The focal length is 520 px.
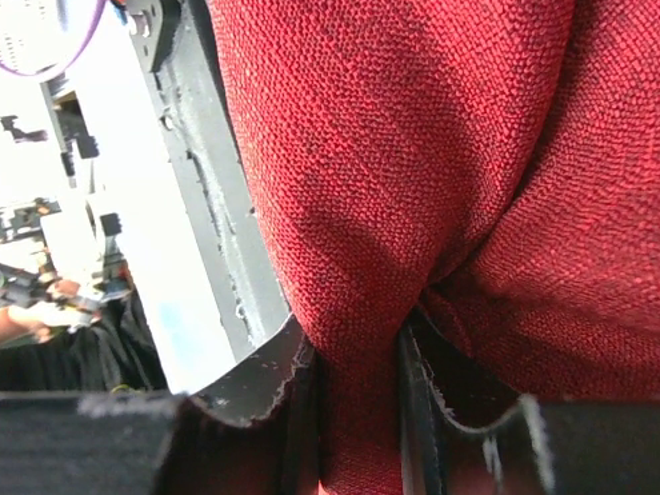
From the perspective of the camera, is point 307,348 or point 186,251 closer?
point 307,348

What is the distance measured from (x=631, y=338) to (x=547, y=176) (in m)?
0.032

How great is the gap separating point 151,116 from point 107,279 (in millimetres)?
627

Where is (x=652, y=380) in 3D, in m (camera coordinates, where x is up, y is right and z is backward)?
(-0.024, 0.057, -0.088)

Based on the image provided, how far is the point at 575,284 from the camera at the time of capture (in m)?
0.093

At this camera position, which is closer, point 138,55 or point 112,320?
point 138,55

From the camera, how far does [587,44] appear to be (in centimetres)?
8.1

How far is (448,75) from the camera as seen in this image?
0.286 feet

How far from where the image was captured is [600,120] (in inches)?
3.24

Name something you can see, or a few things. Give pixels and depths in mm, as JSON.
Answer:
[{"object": "napkin", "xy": [403, 70], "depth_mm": 88}]

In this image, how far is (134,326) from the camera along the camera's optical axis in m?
1.003

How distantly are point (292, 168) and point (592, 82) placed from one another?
5.3 centimetres

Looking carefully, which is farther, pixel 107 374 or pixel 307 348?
pixel 107 374

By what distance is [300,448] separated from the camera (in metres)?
0.076

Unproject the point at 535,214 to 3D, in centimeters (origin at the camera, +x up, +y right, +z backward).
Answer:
(0.6, 3.9, -9.7)

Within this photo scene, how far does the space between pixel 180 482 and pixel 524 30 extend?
2.98 inches

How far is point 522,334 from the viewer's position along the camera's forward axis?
0.109m

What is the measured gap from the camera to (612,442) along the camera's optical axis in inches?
1.21
